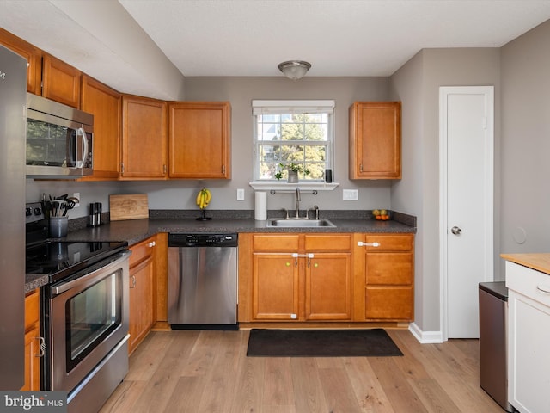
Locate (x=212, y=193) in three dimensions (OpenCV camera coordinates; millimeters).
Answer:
(-661, -141, 3865)

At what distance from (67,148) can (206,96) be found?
6.26 feet

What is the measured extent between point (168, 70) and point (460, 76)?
2501 mm

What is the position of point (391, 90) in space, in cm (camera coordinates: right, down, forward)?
(120, -119, 374)

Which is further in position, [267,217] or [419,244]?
[267,217]

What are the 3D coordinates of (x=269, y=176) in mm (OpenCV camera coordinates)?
(-60, -321, 3945)

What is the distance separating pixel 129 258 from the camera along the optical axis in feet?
8.41

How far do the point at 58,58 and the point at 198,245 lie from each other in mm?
1691

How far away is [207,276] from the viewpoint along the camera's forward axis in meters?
3.16

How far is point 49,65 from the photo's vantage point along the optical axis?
2133 millimetres

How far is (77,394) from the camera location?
1.82 metres

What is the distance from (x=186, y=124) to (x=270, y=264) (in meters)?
1.57

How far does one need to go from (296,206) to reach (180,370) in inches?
75.4

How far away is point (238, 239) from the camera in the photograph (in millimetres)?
3203

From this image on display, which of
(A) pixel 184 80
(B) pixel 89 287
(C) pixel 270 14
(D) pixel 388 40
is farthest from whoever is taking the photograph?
(A) pixel 184 80

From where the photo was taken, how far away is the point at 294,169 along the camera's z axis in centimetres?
378

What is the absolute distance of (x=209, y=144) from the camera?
11.6 feet

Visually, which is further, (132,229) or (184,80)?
(184,80)

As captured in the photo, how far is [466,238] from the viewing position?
3027 millimetres

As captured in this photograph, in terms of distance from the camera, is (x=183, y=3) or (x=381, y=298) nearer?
(x=183, y=3)

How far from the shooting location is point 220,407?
213 centimetres

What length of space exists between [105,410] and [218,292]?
125 centimetres

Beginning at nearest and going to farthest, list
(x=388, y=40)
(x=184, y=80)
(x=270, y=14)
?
1. (x=270, y=14)
2. (x=388, y=40)
3. (x=184, y=80)
